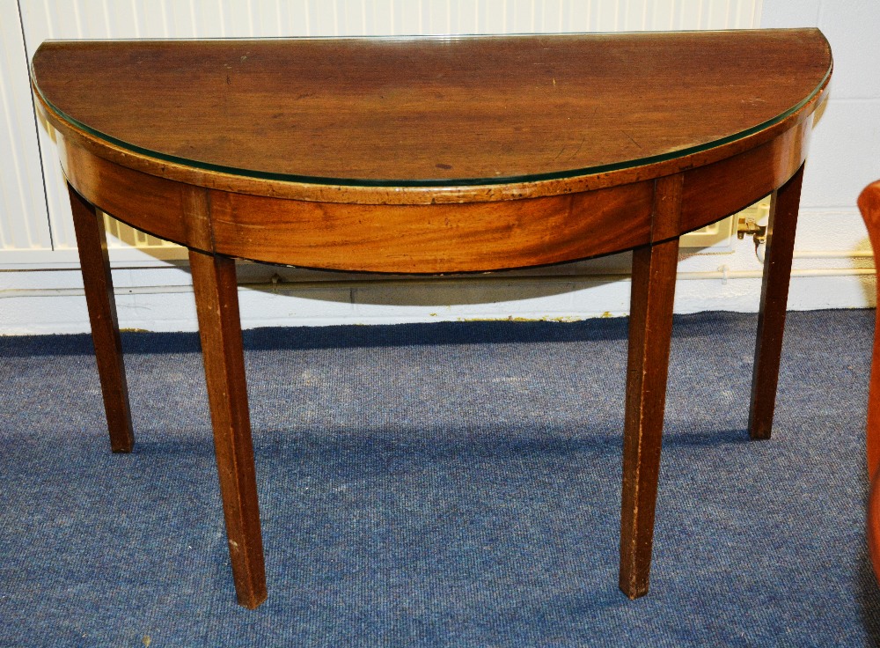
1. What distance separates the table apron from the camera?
2.59 meters.
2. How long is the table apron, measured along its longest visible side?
1.22 meters.
